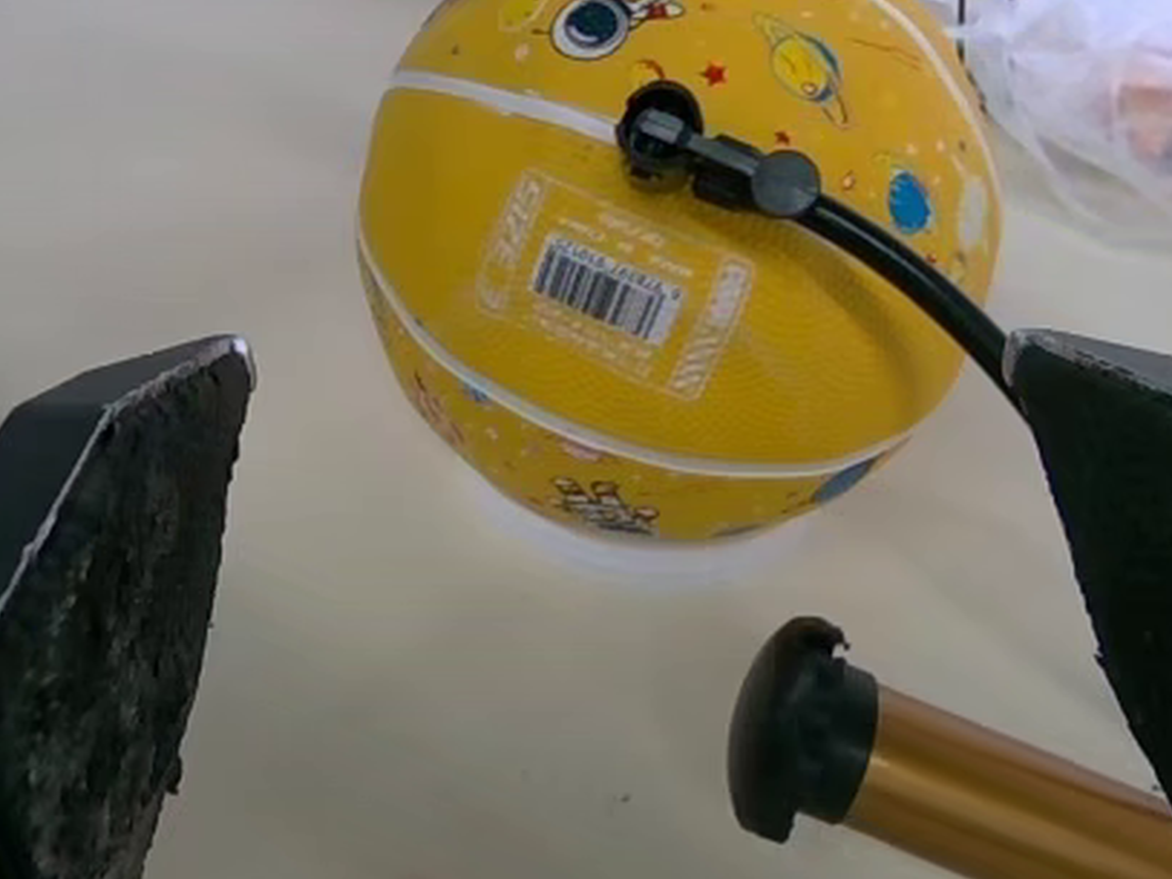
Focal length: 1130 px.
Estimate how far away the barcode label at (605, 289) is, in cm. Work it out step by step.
Physical size ~ 3.2 cm
Opposite edges: (539, 261), (671, 318)
Apparent size = sqrt((671 - 539)**2 + (318 - 261)**2) = 144 px
Depth = focal length * physical size / apparent size = 1130 * 3.2 / 144 = 25.1 cm
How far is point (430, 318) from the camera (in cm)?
27.8
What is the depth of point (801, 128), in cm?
25.2
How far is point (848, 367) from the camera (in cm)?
25.6
